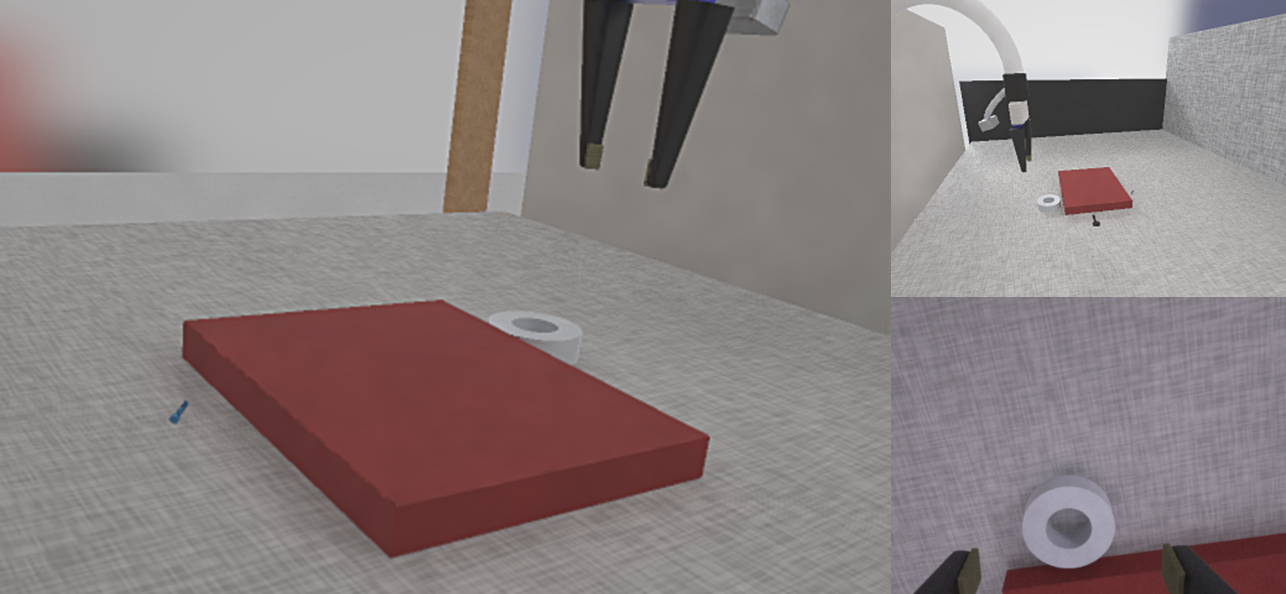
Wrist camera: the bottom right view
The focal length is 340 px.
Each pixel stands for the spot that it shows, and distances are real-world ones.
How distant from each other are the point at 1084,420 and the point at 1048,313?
2.82 inches

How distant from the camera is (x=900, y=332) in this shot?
0.674 ft

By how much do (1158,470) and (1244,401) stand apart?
0.07 meters

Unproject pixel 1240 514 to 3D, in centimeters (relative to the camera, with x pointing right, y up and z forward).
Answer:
(11.4, -5.1, 26.2)

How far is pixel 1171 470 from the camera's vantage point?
247 millimetres

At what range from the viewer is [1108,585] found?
245 millimetres

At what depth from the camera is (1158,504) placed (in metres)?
0.26

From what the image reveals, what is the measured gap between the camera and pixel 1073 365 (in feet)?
0.72

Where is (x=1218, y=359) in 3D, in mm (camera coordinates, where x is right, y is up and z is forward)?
(84, 56, 224)

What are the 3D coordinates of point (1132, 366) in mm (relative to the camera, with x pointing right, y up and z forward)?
(29, 51, 222)

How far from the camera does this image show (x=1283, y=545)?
255 millimetres

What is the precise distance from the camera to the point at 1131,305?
21.0 cm

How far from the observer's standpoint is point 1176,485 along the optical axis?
9.88 inches

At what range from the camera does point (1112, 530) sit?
0.779 feet

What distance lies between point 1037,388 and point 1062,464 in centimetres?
5.6
